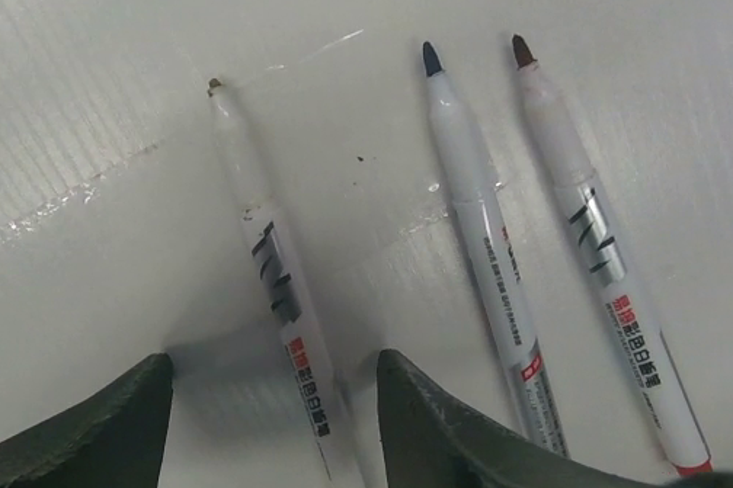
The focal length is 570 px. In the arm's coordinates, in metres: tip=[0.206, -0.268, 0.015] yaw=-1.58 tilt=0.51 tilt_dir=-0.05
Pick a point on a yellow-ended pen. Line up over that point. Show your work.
Yellow-ended pen: at (278, 285)
Going straight down, the gripper lands at: (274, 359)
Offset right in the picture ≈ 0.002 m
Offset up in the picture ≈ 0.023 m
Picture right, in the arm's axes = (cos(yaw), sin(yaw)) = (cos(-1.58), sin(-1.58)) = (-0.009, -1.000)
Picture up, in the arm's axes = (-sin(yaw), cos(yaw)) = (1.000, -0.009)
Move = offset right × picture right + offset up × picture up = 0.002 × (-0.009, -1.000) + 0.023 × (1.000, -0.009) = (0.023, -0.002) m
New position = tip + move = (0.206, -0.268) + (0.023, -0.002) = (0.229, -0.270) m
Length of the move = √(0.023² + (-0.002)²) = 0.023 m
Lined up before the move (within 0.02 m)? 0.023 ≥ 0.02, so no
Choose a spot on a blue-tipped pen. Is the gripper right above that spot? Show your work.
Blue-tipped pen: at (489, 263)
Going straight down, the gripper lands at: (274, 359)
Offset right in the picture ≈ 0.052 m
Offset up in the picture ≈ 0.029 m
Picture right, in the arm's axes = (cos(yaw), sin(yaw)) = (cos(-1.58), sin(-1.58)) = (-0.009, -1.000)
Picture up, in the arm's axes = (-sin(yaw), cos(yaw)) = (1.000, -0.009)
Move = offset right × picture right + offset up × picture up = 0.052 × (-0.009, -1.000) + 0.029 × (1.000, -0.009) = (0.029, -0.052) m
New position = tip + move = (0.206, -0.268) + (0.029, -0.052) = (0.235, -0.320) m
Length of the move = √(0.029² + (-0.052)²) = 0.060 m
Lined up (within 0.02 m)? 0.060 ≥ 0.02, so no
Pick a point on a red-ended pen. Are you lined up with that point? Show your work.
Red-ended pen: at (602, 272)
Going straight down, the gripper lands at: (274, 359)
Offset right in the picture ≈ 0.081 m
Offset up in the picture ≈ 0.026 m
Picture right, in the arm's axes = (cos(yaw), sin(yaw)) = (cos(-1.58), sin(-1.58)) = (-0.009, -1.000)
Picture up, in the arm's axes = (-sin(yaw), cos(yaw)) = (1.000, -0.009)
Move = offset right × picture right + offset up × picture up = 0.081 × (-0.009, -1.000) + 0.026 × (1.000, -0.009) = (0.025, -0.081) m
New position = tip + move = (0.206, -0.268) + (0.025, -0.081) = (0.231, -0.349) m
Length of the move = √(0.025² + (-0.081)²) = 0.085 m
Lined up (within 0.02 m)? 0.085 ≥ 0.02, so no
